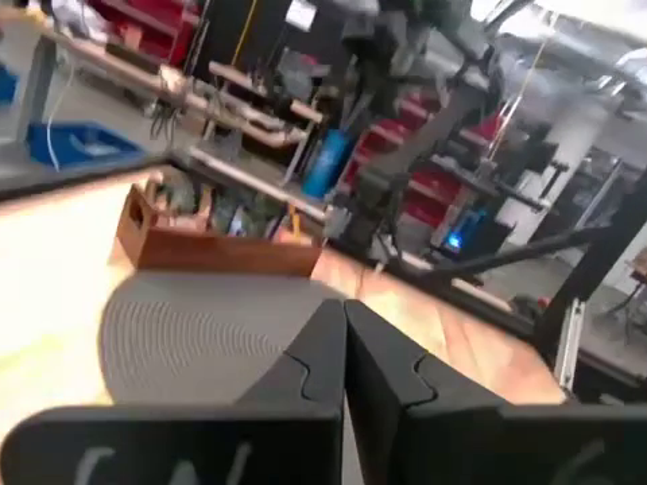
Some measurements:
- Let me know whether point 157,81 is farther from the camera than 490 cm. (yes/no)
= No.
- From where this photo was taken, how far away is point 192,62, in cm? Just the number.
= 467
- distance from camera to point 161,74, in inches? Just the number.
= 82
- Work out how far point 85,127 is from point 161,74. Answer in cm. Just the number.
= 114
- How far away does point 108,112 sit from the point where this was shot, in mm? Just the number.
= 3469
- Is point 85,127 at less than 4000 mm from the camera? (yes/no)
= Yes.
